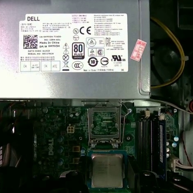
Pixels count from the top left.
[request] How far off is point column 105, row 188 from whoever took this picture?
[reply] Roughly 5.9 in.
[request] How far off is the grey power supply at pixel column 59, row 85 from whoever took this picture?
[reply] Roughly 4.5 in.
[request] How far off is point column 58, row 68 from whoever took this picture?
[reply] Roughly 4.5 in.
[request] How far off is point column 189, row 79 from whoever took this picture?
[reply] Roughly 10.2 in.
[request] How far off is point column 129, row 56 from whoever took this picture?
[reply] Roughly 4.5 in.
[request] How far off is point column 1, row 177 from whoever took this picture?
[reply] Roughly 5.7 in.
